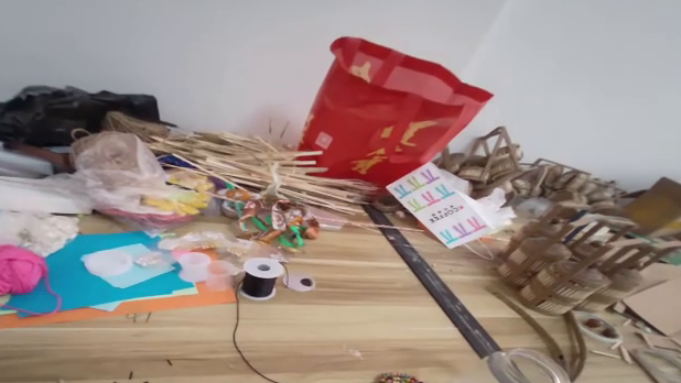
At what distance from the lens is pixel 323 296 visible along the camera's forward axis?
0.534 m

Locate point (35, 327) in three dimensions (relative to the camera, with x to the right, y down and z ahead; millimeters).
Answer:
(-370, 207, 329)

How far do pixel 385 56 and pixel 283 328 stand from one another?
0.713 metres

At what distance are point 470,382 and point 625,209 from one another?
55.24 inches

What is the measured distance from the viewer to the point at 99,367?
0.968ft

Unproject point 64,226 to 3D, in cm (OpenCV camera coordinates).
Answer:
(-46.0, 6.8, 52.7)

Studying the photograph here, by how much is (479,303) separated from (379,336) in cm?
26.1

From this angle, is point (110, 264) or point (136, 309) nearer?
point (136, 309)

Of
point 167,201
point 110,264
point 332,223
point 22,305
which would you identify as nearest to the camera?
point 22,305

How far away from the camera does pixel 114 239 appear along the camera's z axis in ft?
1.778

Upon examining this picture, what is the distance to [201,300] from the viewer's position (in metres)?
0.448

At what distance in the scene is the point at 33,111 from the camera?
0.607 metres

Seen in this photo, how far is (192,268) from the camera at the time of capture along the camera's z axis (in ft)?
1.636

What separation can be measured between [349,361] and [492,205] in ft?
2.564

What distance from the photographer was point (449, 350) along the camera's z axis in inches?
18.46

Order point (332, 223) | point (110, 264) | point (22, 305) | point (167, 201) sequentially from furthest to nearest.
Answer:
1. point (332, 223)
2. point (167, 201)
3. point (110, 264)
4. point (22, 305)

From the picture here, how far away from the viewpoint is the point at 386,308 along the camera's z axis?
1.768 ft

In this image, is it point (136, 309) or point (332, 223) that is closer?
point (136, 309)

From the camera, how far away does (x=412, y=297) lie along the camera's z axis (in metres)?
0.593

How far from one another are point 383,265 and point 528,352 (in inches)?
13.99

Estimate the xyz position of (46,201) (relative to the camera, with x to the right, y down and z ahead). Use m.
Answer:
(-0.520, 0.014, 0.571)

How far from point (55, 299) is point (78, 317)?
0.181 feet
